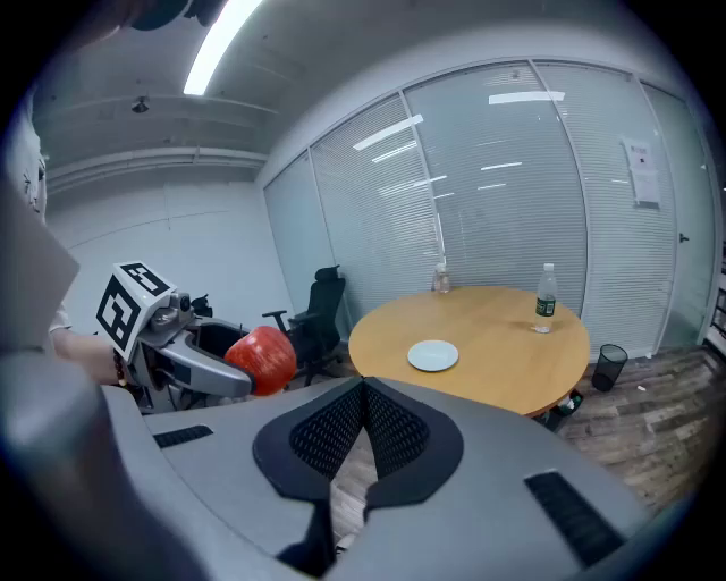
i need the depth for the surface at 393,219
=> Somewhere near 1.30 meters.
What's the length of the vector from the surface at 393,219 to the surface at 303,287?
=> Close to 1.44 meters.
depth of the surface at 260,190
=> Roughly 2.12 meters from the viewpoint.
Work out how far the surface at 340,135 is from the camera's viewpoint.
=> Approximately 1.28 meters.
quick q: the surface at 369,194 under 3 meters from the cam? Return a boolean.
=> true
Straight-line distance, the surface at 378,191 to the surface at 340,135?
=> The distance is about 0.73 meters.
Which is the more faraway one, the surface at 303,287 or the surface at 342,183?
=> The surface at 303,287 lies farther out.
